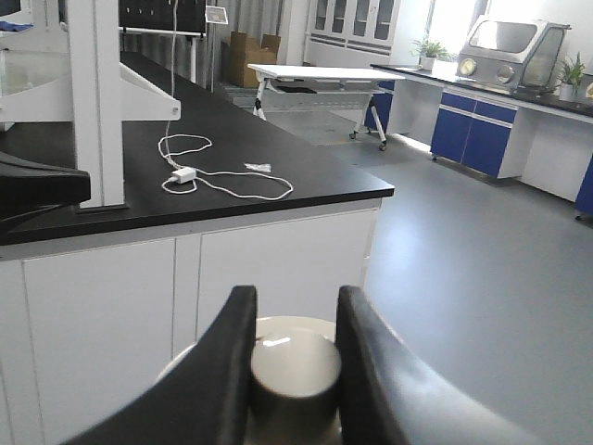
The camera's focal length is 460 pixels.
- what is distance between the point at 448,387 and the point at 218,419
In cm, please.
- The estimated distance from the point at 218,419 to the point at 448,387 is 3.7 cm.
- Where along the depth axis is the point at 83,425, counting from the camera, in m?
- The depth of the point at 83,425 is 1.051 m.
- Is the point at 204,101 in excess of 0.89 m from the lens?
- Yes
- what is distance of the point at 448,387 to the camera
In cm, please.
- Looking through the camera, the point at 448,387 is about 7.5 cm away.
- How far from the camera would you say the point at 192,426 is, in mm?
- From the lens, the point at 192,426 is about 62 mm away.
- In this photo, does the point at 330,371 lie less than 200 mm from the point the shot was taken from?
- Yes
